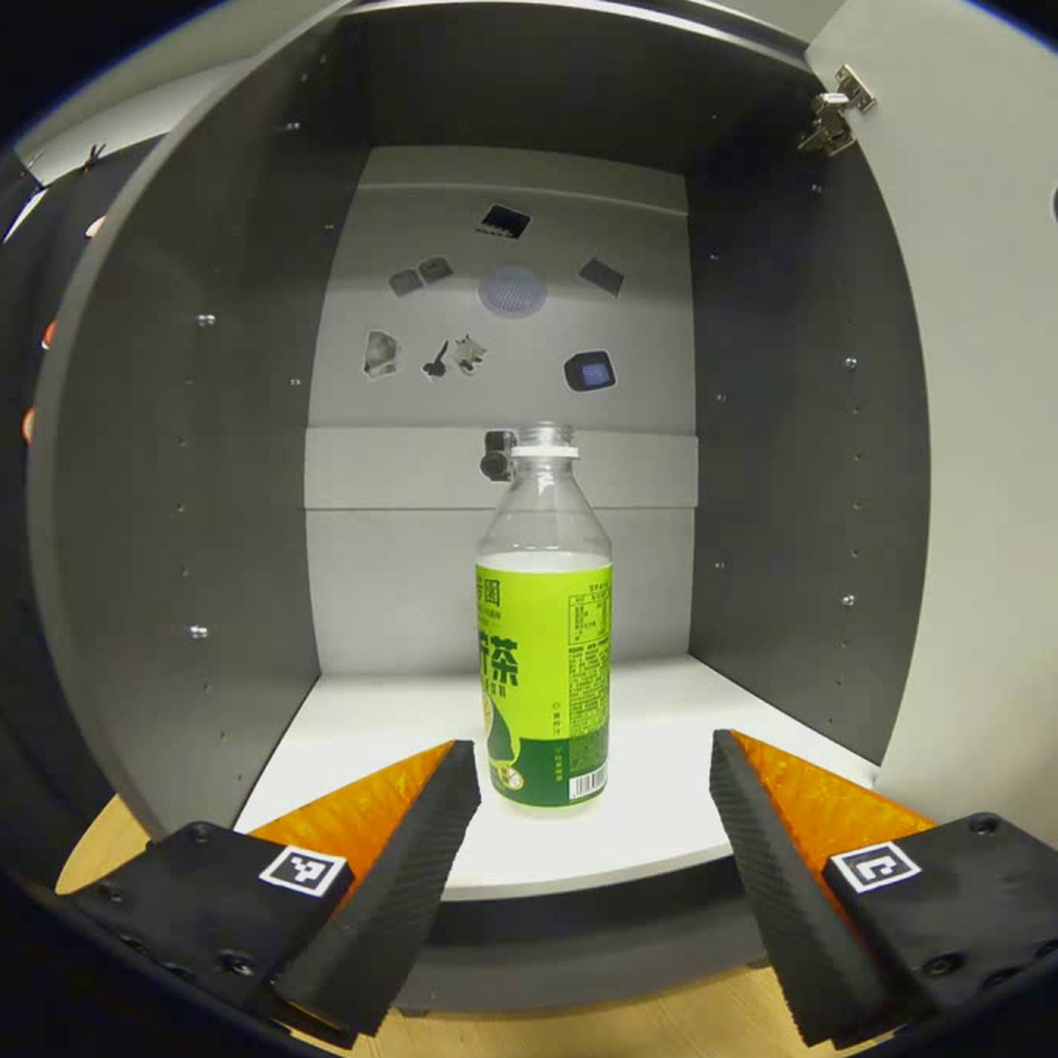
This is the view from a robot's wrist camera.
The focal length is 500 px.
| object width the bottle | 0.057 m. |
